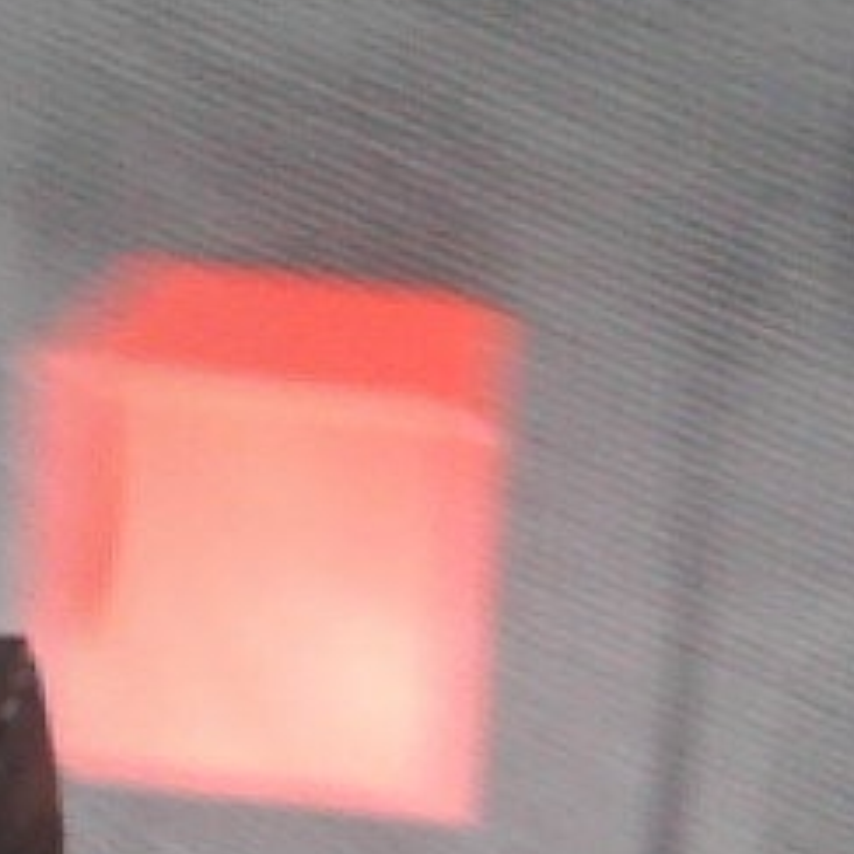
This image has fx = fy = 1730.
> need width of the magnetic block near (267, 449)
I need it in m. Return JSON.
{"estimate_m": 0.044}
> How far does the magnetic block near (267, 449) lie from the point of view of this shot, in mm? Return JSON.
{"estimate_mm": 140}
